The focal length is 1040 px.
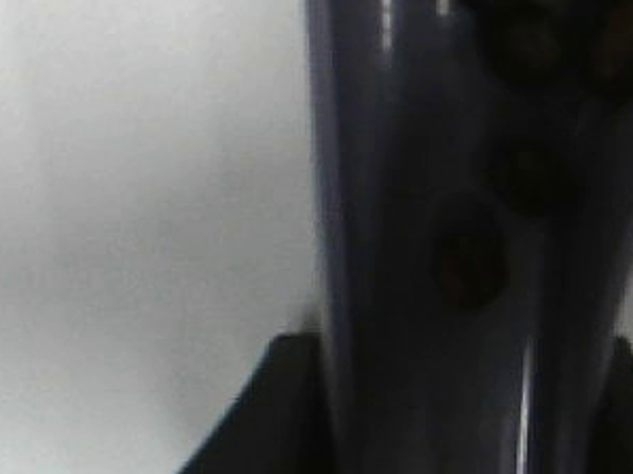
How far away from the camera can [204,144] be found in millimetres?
127

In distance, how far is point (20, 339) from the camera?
0.142m

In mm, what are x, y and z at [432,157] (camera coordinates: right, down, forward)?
(14, -10, 126)

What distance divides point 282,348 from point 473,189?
0.031 metres

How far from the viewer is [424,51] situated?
122mm

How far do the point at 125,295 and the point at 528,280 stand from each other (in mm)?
51

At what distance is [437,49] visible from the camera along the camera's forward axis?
4.80 inches

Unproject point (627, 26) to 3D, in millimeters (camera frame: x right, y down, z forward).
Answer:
(35, -24, 114)

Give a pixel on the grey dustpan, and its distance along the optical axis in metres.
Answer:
[422,104], 0.124 metres

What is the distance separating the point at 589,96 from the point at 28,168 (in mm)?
68

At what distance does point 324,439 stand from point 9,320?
0.171 ft

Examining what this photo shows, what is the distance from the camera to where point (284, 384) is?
0.106 metres

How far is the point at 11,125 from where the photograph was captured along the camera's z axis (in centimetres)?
12.8

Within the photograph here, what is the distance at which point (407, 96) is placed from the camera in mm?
124

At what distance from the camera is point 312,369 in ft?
0.359
